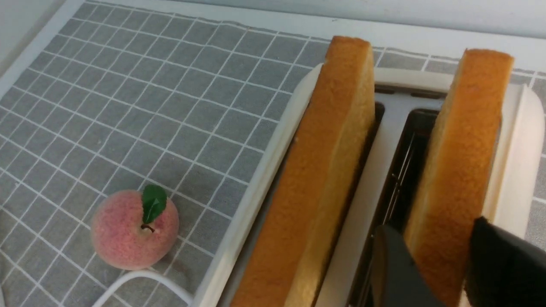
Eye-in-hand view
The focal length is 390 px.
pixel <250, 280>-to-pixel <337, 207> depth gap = 3.2 centimetres
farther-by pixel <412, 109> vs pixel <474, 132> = 7.8 centimetres
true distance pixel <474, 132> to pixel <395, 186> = 7.2 centimetres
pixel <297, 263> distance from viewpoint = 12.0 centimetres
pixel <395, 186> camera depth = 18.9 centimetres
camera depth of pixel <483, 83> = 12.8 centimetres
